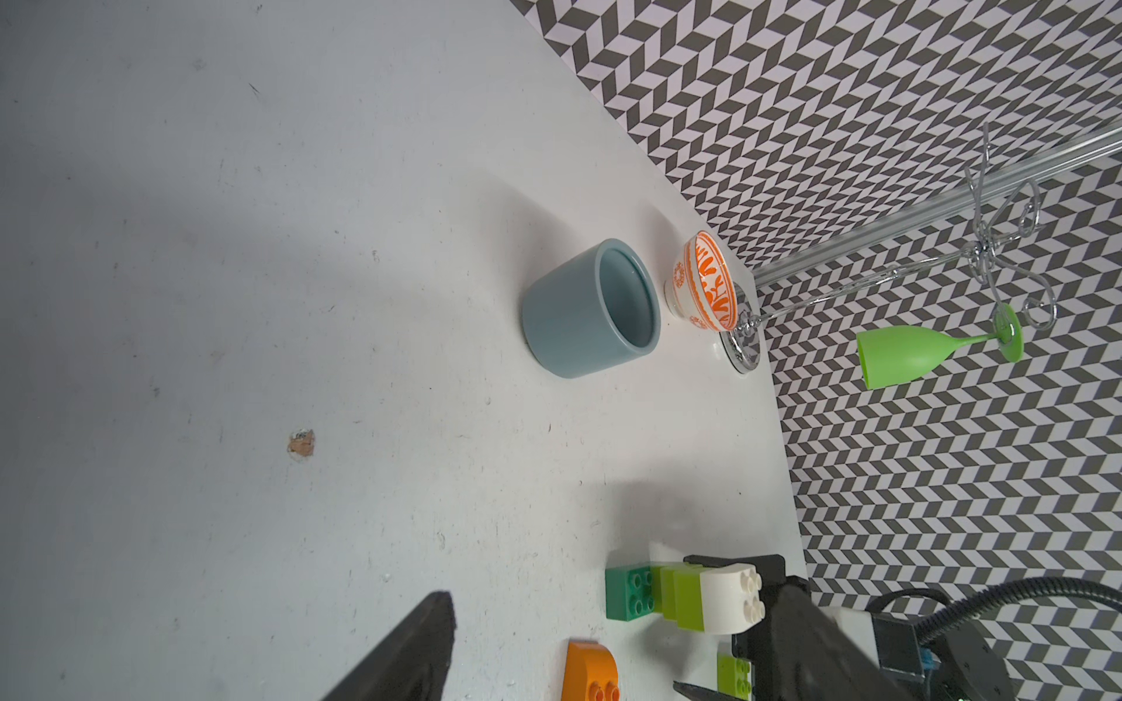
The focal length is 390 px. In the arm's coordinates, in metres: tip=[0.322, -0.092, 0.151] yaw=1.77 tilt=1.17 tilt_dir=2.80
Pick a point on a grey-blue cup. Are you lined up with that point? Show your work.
Grey-blue cup: at (589, 308)
Going straight down, the gripper lands at: (358, 587)
Gap right in the picture ~ 0.073 m
Gap up in the picture ~ 0.145 m
Picture right, in the arm's axes = (cos(yaw), sin(yaw)) = (cos(1.77), sin(1.77)) = (-0.198, 0.980)
Picture up, in the arm's axes = (-sin(yaw), cos(yaw)) = (-0.980, -0.198)
Move = gap right * picture right + gap up * picture up = 0.073 * (-0.198, 0.980) + 0.145 * (-0.980, -0.198) = (-0.157, 0.043) m
Goal = tip + move = (0.322, -0.092) + (-0.157, 0.043) = (0.165, -0.049) m
Distance to move = sqrt((-0.157)**2 + 0.043**2) = 0.163 m
Lined up (within 0.02 m)? 0.163 >= 0.02, so no
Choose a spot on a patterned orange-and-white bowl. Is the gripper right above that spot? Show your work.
Patterned orange-and-white bowl: at (699, 283)
Going straight down, the gripper lands at: (358, 587)
Gap right in the picture ~ 0.259 m
Gap up in the picture ~ 0.275 m
Picture right, in the arm's axes = (cos(yaw), sin(yaw)) = (cos(1.77), sin(1.77)) = (-0.198, 0.980)
Picture up, in the arm's axes = (-sin(yaw), cos(yaw)) = (-0.980, -0.198)
Move = gap right * picture right + gap up * picture up = 0.259 * (-0.198, 0.980) + 0.275 * (-0.980, -0.198) = (-0.321, 0.199) m
Goal = tip + move = (0.322, -0.092) + (-0.321, 0.199) = (0.001, 0.107) m
Distance to move = sqrt((-0.321)**2 + 0.199**2) = 0.378 m
Lined up (within 0.02 m)? 0.378 >= 0.02, so no
